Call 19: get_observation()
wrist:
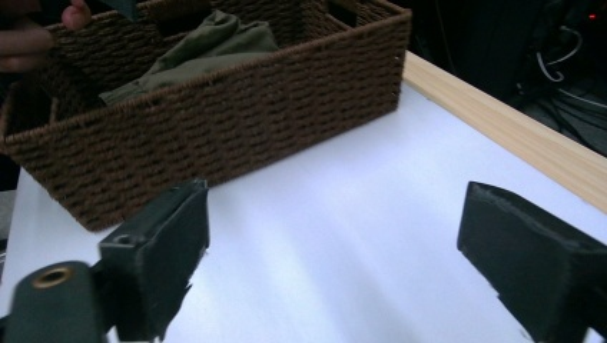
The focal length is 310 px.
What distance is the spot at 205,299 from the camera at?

Roughly 255 millimeters

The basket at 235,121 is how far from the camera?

Roughly 299 millimeters

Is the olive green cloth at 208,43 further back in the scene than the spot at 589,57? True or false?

False

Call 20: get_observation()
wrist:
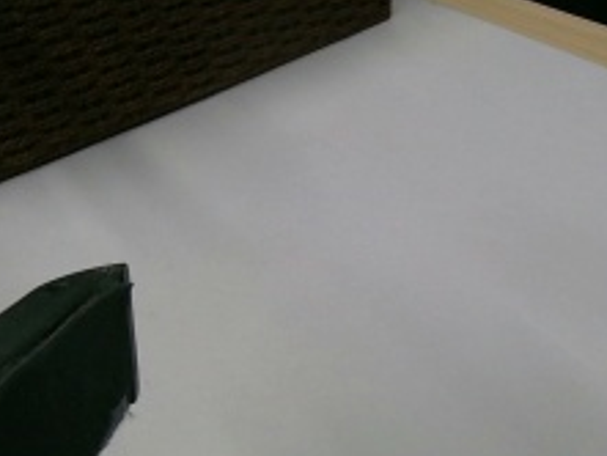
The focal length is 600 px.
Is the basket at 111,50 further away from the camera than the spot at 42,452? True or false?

True

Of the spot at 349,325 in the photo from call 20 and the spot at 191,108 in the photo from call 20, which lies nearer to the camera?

The spot at 349,325 in the photo from call 20

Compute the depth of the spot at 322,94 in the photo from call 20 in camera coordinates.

Roughly 443 millimeters

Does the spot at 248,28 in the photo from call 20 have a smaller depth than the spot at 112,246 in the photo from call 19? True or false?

False

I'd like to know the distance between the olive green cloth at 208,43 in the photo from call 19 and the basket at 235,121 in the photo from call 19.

Roughly 229 millimeters

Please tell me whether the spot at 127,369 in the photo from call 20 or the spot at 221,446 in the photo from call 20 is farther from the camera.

The spot at 221,446 in the photo from call 20

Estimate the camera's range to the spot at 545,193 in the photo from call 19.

Roughly 289 millimeters

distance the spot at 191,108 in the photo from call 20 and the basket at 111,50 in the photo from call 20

Roughly 69 millimeters

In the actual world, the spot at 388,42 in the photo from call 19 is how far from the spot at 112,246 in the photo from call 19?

Roughly 327 millimeters

